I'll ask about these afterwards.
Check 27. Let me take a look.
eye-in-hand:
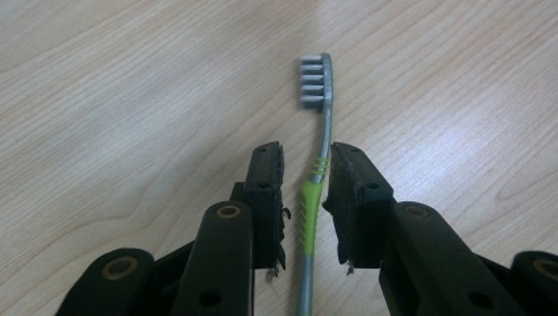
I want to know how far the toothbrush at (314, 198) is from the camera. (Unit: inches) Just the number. 5.8
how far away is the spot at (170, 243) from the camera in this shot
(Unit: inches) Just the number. 6.1
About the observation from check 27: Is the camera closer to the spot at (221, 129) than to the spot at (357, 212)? no
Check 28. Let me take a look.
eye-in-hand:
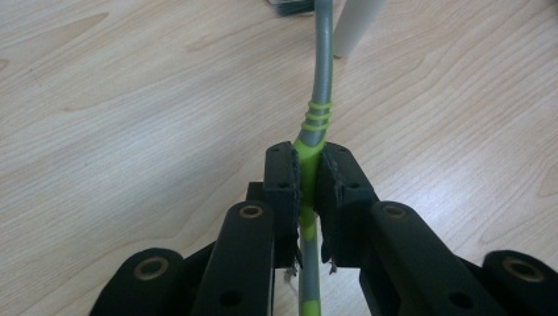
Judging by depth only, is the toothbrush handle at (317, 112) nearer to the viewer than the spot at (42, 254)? yes
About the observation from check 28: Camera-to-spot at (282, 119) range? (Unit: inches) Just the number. 7.8
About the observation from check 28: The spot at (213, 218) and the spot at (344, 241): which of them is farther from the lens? spot at (213, 218)
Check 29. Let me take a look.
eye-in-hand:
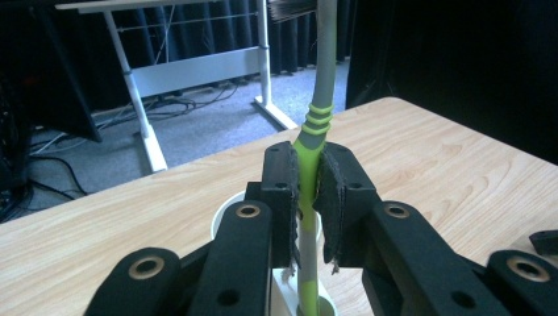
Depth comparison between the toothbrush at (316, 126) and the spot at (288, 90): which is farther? spot at (288, 90)
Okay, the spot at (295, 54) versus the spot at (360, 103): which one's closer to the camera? spot at (360, 103)
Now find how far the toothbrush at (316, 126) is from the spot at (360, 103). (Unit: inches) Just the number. 61.7
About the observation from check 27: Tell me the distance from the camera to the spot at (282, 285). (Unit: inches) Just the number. 6.1
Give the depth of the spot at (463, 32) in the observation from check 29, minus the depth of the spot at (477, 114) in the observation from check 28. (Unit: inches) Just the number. 32.1
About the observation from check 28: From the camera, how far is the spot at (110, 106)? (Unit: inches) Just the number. 7.5
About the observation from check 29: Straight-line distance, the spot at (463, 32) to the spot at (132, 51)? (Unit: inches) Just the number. 65.9
